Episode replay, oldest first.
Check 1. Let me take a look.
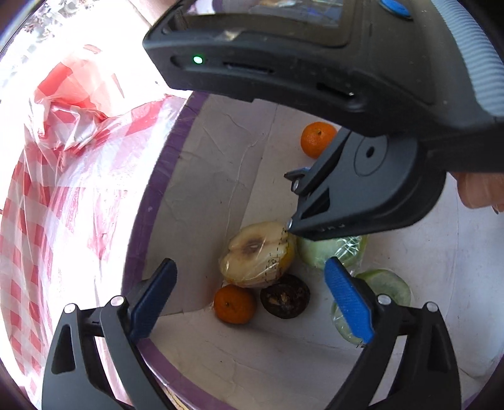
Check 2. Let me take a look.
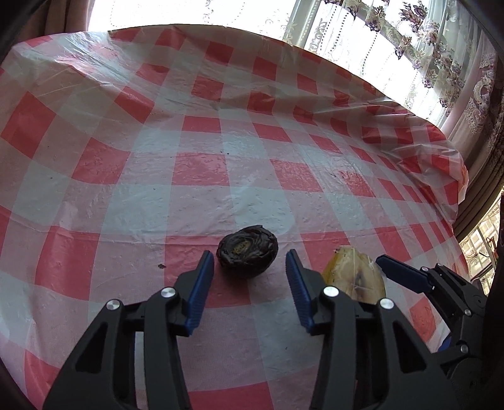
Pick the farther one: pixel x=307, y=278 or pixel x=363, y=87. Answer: Pixel x=363, y=87
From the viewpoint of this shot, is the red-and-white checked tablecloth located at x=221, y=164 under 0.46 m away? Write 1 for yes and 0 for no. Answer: 1
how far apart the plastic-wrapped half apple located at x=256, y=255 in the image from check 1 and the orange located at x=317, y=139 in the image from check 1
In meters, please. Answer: 0.114 m
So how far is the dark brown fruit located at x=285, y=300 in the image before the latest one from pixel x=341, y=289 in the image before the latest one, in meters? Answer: 0.057 m
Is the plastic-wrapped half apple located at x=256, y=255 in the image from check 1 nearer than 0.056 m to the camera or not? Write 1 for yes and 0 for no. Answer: 0
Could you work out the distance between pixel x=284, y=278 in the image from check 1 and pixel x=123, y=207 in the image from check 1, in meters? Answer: 0.131 m
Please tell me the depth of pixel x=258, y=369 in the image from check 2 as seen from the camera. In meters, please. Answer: 0.089 m
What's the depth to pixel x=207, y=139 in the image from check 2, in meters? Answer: 0.235 m
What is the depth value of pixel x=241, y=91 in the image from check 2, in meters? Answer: 0.336 m
